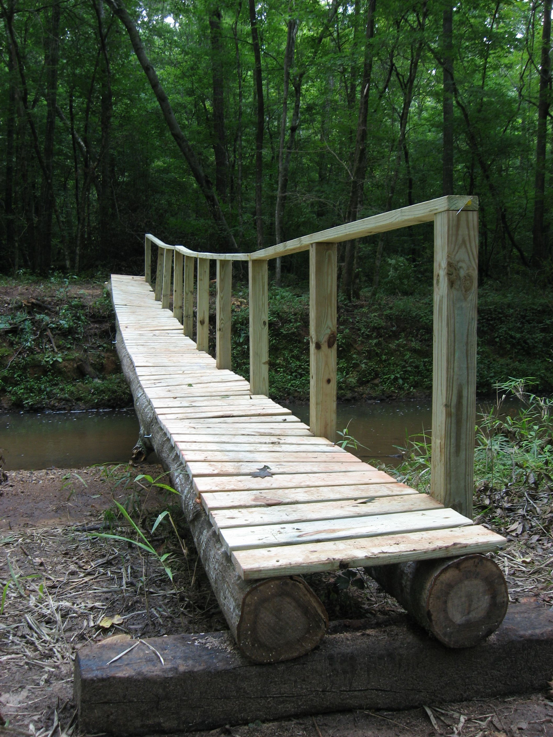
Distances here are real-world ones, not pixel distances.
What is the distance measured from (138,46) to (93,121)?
5.20 meters

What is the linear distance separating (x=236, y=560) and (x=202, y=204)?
15545mm

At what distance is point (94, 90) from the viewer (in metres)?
15.8

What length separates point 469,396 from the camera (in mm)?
2053

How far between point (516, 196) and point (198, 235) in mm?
8204

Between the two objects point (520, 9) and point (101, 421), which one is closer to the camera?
point (101, 421)

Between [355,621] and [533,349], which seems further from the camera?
[533,349]

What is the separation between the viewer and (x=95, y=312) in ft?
35.7

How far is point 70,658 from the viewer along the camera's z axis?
196cm

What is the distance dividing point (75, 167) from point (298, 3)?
8328mm

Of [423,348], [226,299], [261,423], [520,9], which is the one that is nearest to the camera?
[261,423]

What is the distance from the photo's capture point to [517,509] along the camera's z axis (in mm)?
3201

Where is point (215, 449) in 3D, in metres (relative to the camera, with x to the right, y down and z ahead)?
(-0.30, 0.39, 2.80)

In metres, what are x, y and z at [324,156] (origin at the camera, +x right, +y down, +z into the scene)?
(1.37, -6.03, 16.34)

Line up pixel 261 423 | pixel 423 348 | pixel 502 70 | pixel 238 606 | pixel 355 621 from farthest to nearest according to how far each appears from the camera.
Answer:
pixel 502 70 → pixel 423 348 → pixel 261 423 → pixel 355 621 → pixel 238 606

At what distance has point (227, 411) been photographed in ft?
11.9

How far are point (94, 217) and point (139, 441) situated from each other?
13502 millimetres

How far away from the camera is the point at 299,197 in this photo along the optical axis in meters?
11.5

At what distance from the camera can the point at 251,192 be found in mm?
16953

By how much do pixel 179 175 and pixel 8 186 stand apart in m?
4.51

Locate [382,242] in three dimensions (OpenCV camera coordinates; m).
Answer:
(2.42, -2.86, 13.09)

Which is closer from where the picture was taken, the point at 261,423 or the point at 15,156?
the point at 261,423

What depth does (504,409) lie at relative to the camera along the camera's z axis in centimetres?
933
